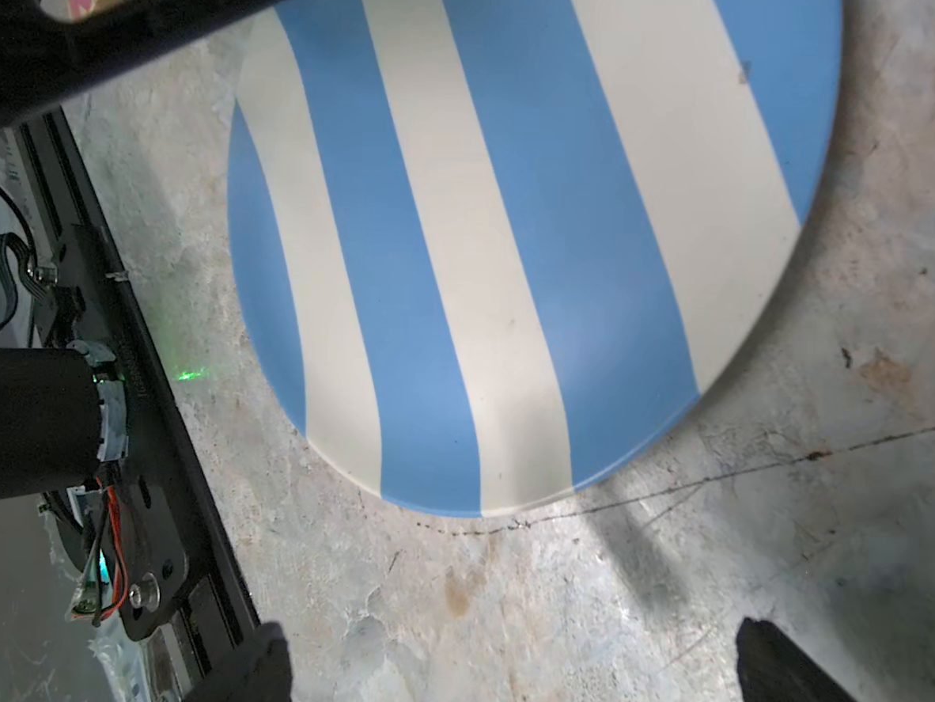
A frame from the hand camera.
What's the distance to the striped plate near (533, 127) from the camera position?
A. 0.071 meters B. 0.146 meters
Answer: B
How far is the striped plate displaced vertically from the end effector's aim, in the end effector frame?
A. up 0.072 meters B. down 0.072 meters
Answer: A
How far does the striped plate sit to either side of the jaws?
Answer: Right 0.008 meters.
